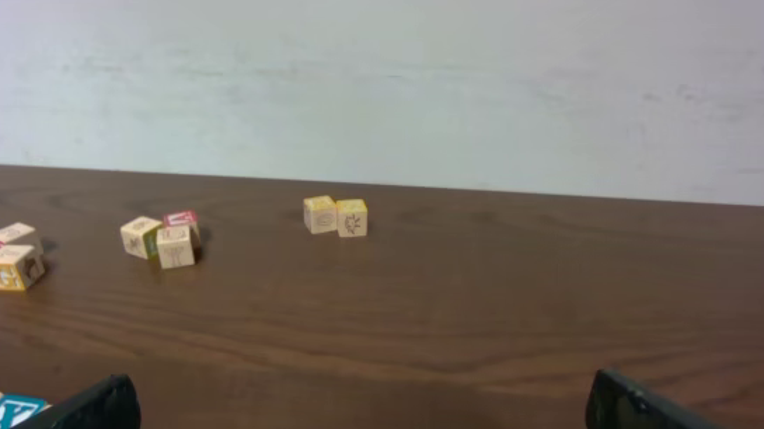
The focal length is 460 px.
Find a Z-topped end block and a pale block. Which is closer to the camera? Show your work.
Z-topped end block: at (16, 234), depth ~ 42.6 cm
Pale block: at (318, 205), depth ~ 48.5 cm
Depths: 42.6 < 48.5
Closer to the camera: Z-topped end block
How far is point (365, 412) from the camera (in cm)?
29.4
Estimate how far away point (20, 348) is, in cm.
33.9
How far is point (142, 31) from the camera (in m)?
0.546
